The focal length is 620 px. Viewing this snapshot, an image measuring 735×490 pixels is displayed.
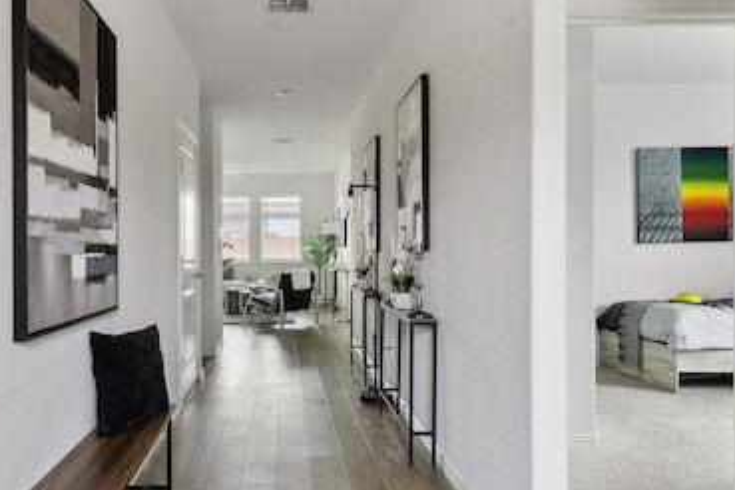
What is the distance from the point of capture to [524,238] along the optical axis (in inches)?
84.8

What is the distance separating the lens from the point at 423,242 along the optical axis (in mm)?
3547

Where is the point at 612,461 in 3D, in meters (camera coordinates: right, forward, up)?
(1.28, 3.47, -1.15)

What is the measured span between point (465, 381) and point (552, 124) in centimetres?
128

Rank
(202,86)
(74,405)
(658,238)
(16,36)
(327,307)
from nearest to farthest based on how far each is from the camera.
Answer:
(16,36), (74,405), (202,86), (658,238), (327,307)

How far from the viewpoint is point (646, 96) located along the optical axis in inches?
259

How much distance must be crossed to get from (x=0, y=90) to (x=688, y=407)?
477 centimetres

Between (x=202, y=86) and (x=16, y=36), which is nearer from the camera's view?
(x=16, y=36)

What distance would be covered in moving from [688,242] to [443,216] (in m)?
4.35

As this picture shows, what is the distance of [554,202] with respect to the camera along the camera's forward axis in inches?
83.3

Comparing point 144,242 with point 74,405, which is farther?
point 144,242

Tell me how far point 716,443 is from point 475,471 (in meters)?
1.94

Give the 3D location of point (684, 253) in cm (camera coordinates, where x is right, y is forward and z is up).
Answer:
(309, 658, -9)

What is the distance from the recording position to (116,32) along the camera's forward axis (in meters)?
2.60

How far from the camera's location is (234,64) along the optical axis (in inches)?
194

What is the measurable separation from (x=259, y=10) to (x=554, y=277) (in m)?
2.70

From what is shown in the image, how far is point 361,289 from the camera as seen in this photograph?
4.94m

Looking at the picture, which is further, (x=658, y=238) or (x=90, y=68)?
(x=658, y=238)

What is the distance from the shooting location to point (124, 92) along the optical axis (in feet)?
8.86

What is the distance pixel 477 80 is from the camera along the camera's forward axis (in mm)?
2643

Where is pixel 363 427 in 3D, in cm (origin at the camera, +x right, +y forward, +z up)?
(-4, 390, -115)

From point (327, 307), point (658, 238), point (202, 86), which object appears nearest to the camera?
point (202, 86)

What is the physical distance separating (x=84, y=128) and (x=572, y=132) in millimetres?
2772
